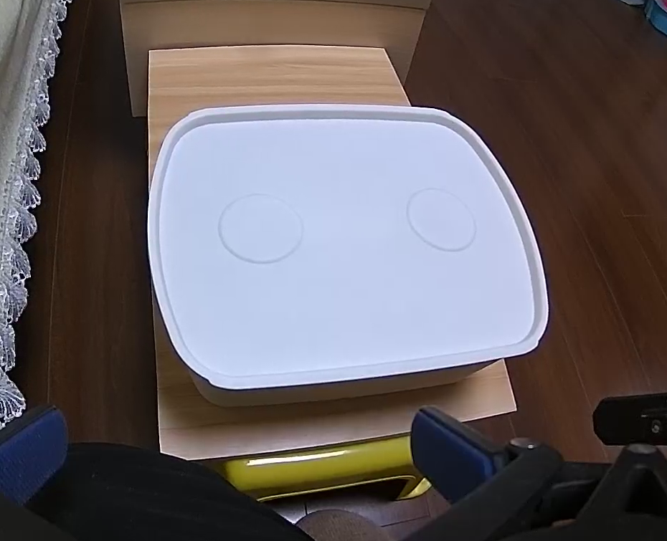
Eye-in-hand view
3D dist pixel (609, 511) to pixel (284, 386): 0.258 m
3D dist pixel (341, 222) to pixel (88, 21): 0.906 m
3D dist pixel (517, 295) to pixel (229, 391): 0.213 m
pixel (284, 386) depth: 0.313 m
